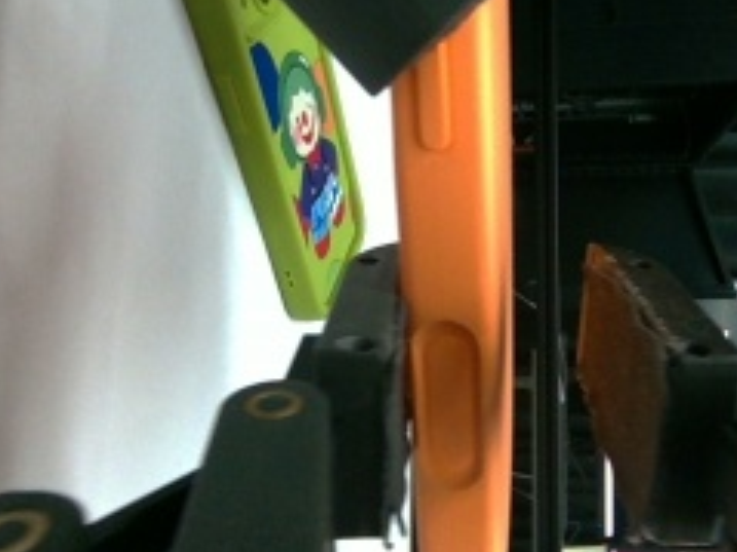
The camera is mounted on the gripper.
**Question:** Which is further off, the point at (498, 470) or the point at (149, 325)?
a: the point at (149, 325)
b: the point at (498, 470)
**Answer:** a

**Question:** What's the 3D distance the point at (109, 399) to the point at (584, 10)?
a: 131 cm
b: 253 cm
**Answer:** a

**Question:** Please identify which of the point at (584, 10) and the point at (695, 494) is nearest the camera.
a: the point at (584, 10)
b: the point at (695, 494)
**Answer:** b

